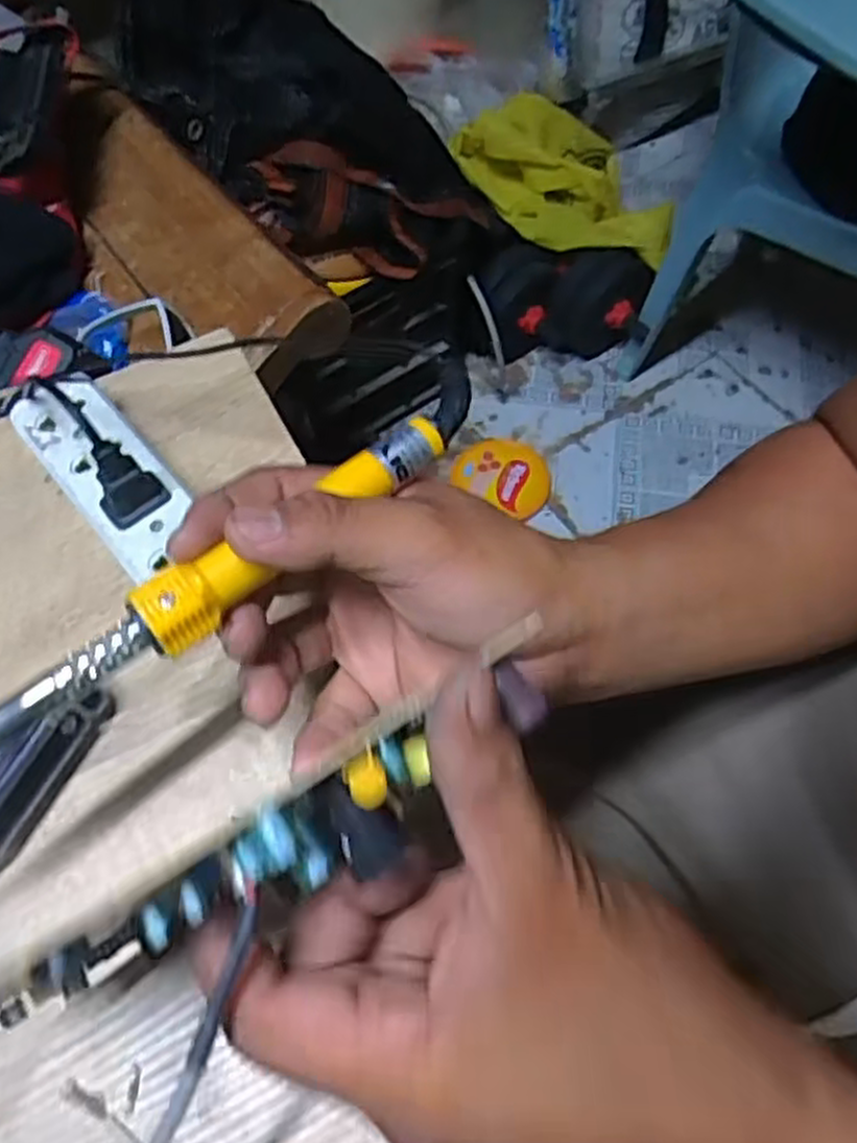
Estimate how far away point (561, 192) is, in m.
1.24
